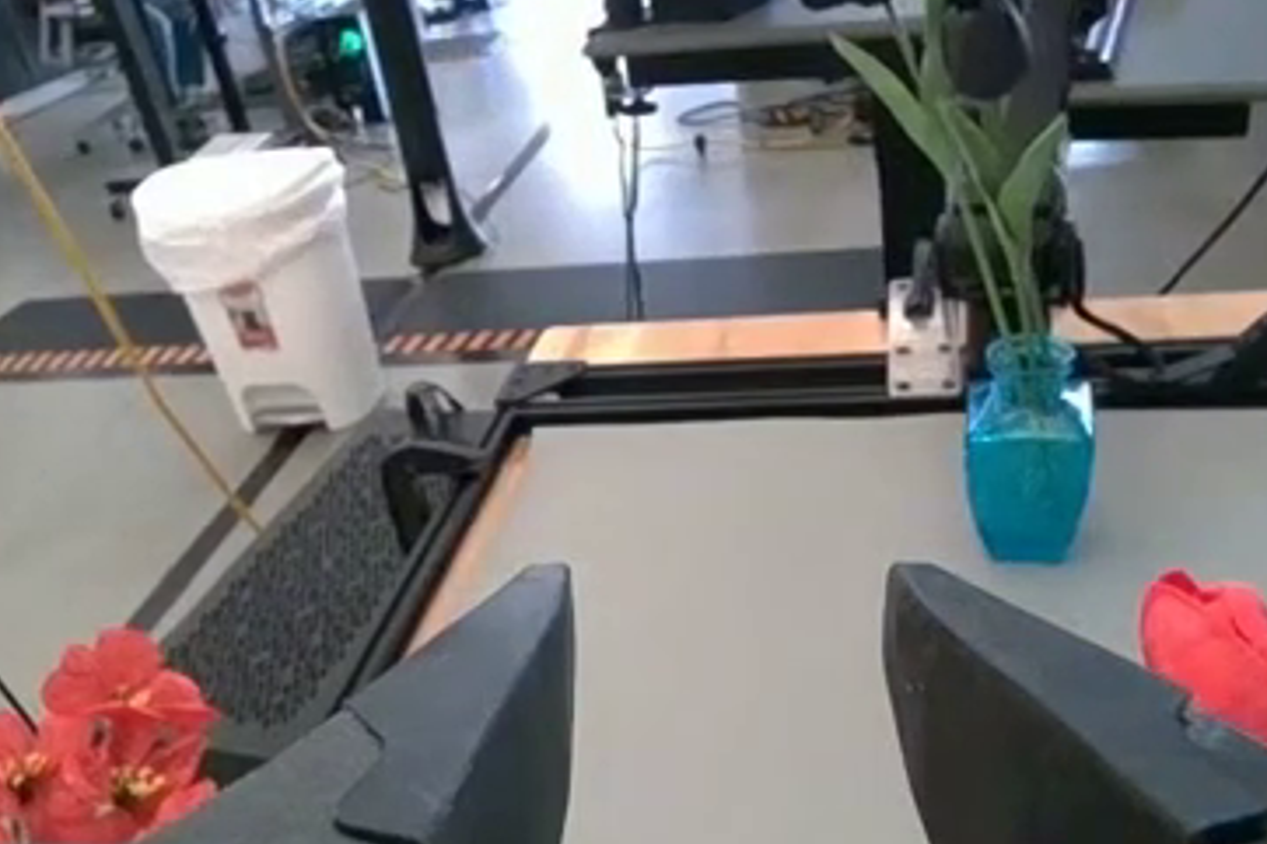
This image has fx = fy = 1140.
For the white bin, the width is 37 centimeters.
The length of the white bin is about 63 centimeters.
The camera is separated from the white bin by 232 centimeters.
